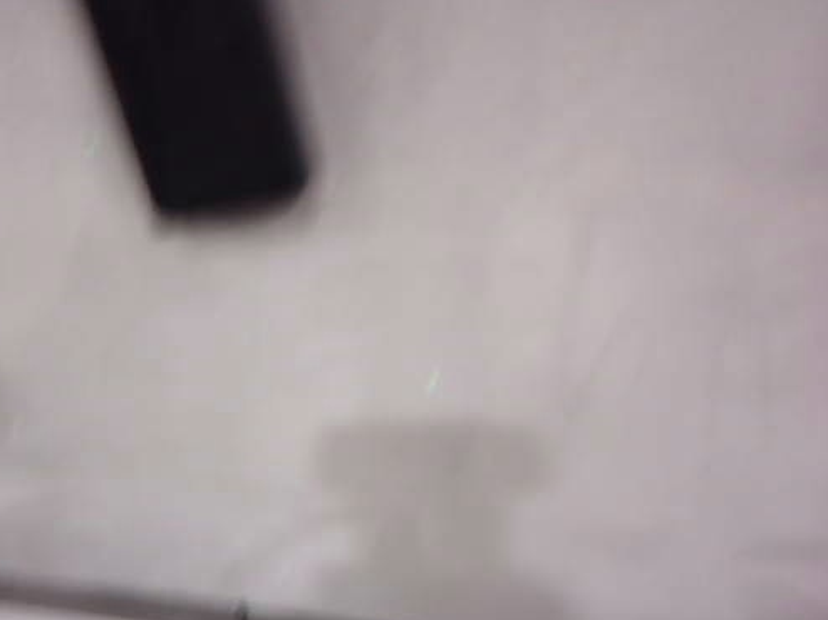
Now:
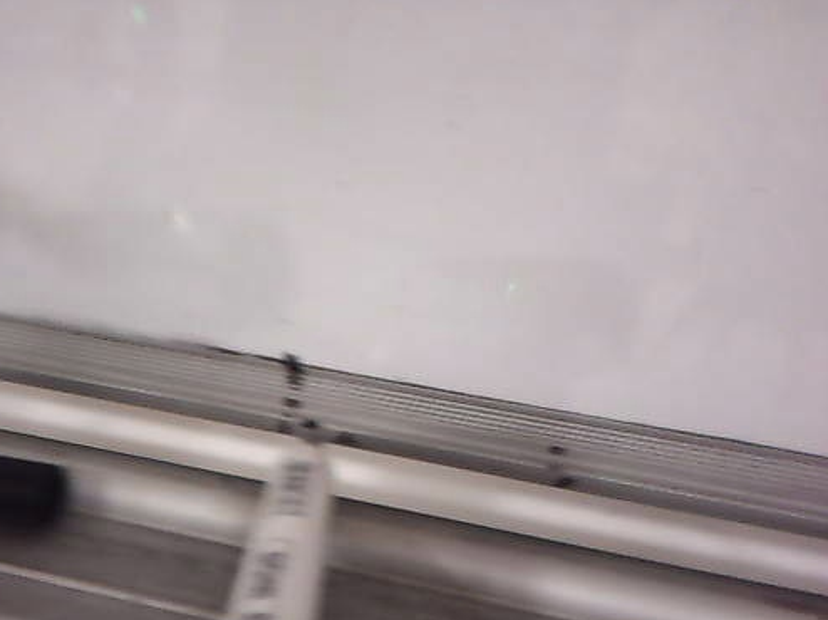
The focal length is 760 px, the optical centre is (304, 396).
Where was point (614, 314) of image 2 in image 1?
[400, 581]
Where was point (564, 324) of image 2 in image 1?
[378, 586]
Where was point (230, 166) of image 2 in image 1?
[200, 519]
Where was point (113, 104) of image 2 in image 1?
[136, 493]
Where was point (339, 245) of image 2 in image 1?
[260, 552]
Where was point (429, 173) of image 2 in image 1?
[300, 523]
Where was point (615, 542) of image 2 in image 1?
out of view
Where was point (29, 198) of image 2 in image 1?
[92, 533]
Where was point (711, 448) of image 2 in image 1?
out of view
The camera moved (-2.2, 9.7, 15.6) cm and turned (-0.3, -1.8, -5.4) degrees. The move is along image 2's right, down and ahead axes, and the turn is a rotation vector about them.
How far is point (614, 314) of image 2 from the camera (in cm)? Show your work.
In image 1: (400, 581)
Lens distortion: small
Corrected for the turn = (400, 581) rotated by (0.3, 1.8, 5.4) degrees = (406, 587)
Parallax in y = 587 - 314 = 273 px
Pixels from centre = 587 - 396 = 191 px
Depth = (focal length * move down - pixels from centre * move ahead) / parallax = (760 * 9.7 - 191 * 15.6) / 273 = (7372 - 2979.6) / 273 = 4392.4 / 273 = 16.1 cm
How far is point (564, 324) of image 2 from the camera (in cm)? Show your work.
In image 1: (378, 586)
Lens distortion: small
Corrected for the turn = (378, 586) rotated by (0.3, 1.8, 5.4) degrees = (384, 590)
Parallax in y = 590 - 324 = 266 px
Pixels from centre = 590 - 396 = 194 px
Depth = (focal length * move down - pixels from centre * move ahead) / parallax = (760 * 9.7 - 194 * 15.6) / 266 = (7372 - 3026.4) / 266 = 4345.6 / 266 = 16.3 cm
